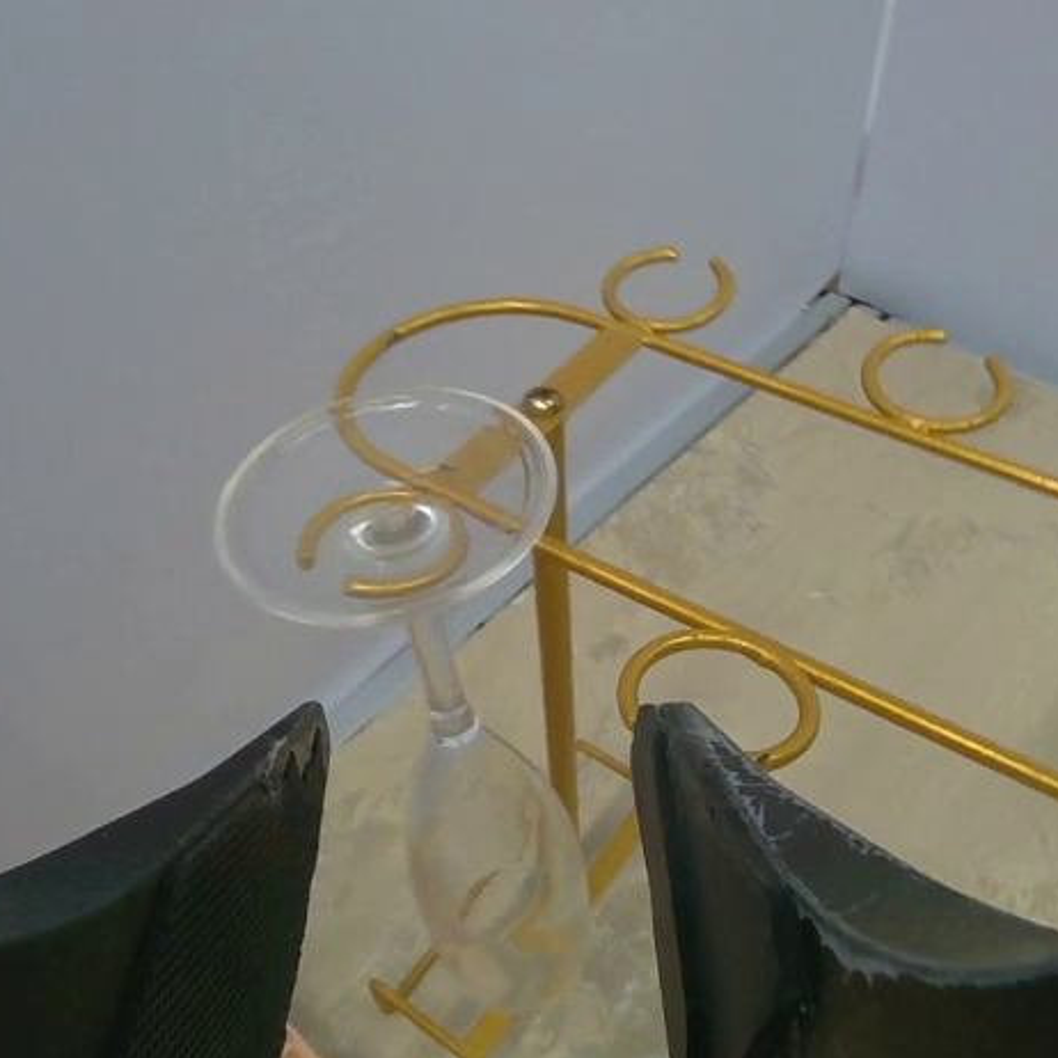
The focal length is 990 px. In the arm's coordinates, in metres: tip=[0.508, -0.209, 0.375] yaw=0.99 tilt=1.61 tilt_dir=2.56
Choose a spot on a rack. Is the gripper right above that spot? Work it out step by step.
Rack: at (624, 333)
Where the gripper would land: below the picture
Gap right in the picture ≈ 0.024 m
Gap up in the picture ≈ 0.135 m
Picture right, in the arm's axes = (cos(yaw), sin(yaw)) = (cos(0.99), sin(0.99)) = (0.549, 0.836)
Picture up, in the arm's axes = (-sin(yaw), cos(yaw)) = (-0.836, 0.549)
Move = gap right × picture right + gap up × picture up = 0.024 × (0.549, 0.836) + 0.135 × (-0.836, 0.549) = (-0.100, 0.094) m
New position = tip + move = (0.508, -0.209) + (-0.100, 0.094) = (0.408, -0.115) m
Distance to move = √((-0.100)² + 0.094²) = 0.137 m
Lined up (within 0.02 m)? 0.137 ≥ 0.02, so no
